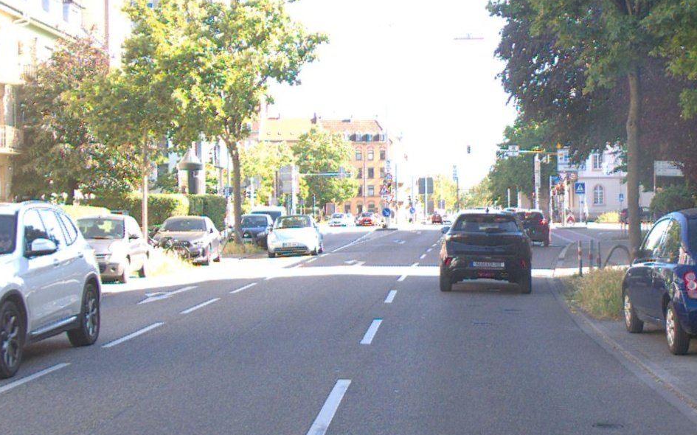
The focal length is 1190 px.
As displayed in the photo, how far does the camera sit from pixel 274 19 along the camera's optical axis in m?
46.4

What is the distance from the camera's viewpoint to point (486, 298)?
836 inches

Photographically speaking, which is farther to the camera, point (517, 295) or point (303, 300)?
point (517, 295)

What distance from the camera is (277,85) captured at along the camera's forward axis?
46.1 m

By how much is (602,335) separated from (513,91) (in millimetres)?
35275

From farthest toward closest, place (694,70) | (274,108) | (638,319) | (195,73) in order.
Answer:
(274,108)
(195,73)
(694,70)
(638,319)

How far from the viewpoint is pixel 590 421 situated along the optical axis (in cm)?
882

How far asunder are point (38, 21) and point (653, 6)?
4405 centimetres

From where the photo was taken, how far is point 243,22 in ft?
145

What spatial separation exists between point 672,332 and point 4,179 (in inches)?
1845

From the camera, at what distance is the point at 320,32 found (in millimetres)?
45750

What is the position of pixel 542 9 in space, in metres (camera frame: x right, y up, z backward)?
(3.03, 3.11, -18.42)

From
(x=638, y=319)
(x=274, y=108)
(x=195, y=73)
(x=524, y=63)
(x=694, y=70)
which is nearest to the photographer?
(x=638, y=319)

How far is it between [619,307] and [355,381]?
7.57 m

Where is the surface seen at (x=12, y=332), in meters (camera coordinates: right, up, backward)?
(-3.19, -1.05, -11.78)

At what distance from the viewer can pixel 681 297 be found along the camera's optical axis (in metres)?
12.4

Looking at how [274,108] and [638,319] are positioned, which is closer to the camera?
[638,319]

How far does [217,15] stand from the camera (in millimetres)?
46332

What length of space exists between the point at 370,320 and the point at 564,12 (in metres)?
6.42

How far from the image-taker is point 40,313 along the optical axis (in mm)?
12652

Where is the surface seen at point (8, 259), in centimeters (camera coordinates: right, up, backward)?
(-337, -40, -1229)

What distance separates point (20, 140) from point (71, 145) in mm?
2494

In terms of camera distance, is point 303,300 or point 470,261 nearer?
point 303,300
